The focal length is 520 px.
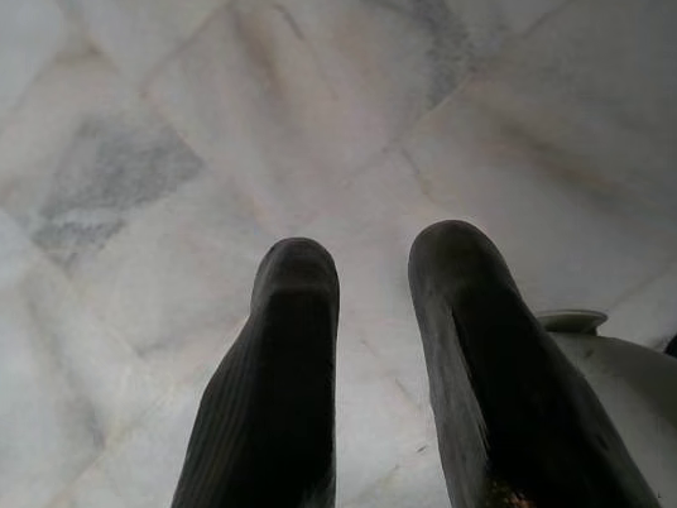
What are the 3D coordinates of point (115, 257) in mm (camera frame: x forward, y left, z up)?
(700, 302, -4)

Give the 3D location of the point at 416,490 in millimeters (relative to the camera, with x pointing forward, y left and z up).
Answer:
(669, -98, -300)

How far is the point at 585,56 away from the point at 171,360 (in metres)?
0.652

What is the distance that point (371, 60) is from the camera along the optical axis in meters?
0.641

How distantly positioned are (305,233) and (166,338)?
0.236m

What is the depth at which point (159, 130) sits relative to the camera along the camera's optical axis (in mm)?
679

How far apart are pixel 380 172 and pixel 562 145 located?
222mm

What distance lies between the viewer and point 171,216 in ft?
2.249

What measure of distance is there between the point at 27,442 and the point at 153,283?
0.298 metres

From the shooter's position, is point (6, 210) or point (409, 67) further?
point (6, 210)

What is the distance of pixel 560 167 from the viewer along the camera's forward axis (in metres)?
0.624

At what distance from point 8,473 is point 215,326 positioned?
1.235 feet

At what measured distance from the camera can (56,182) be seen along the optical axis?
0.705 meters

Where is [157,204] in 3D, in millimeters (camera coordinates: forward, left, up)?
(687, 241, 67)

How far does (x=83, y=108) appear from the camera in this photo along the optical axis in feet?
2.270

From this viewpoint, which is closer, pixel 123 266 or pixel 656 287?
pixel 656 287

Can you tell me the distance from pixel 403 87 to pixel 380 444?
451mm

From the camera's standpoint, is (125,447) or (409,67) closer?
(409,67)

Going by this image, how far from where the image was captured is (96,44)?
684mm

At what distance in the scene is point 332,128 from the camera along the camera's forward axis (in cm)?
65.2

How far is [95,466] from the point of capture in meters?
0.725
